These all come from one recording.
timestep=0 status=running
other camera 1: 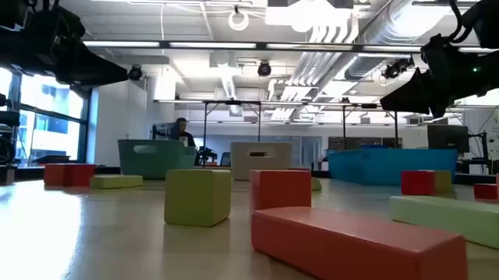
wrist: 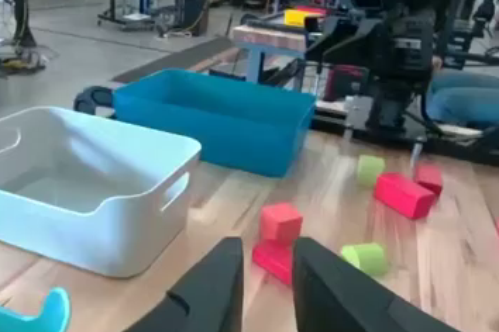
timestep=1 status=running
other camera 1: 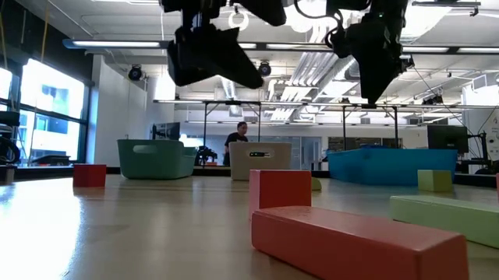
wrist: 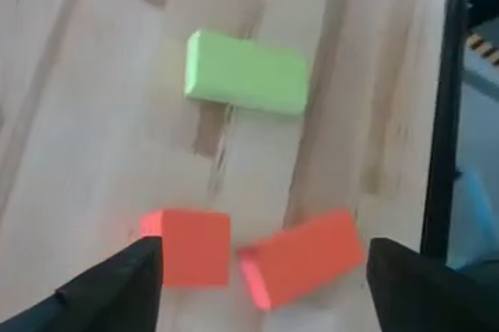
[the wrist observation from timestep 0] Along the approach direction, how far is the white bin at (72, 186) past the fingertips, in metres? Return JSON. {"value_m": 0.362}
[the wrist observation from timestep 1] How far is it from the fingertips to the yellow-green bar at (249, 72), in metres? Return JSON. {"value_m": 0.133}
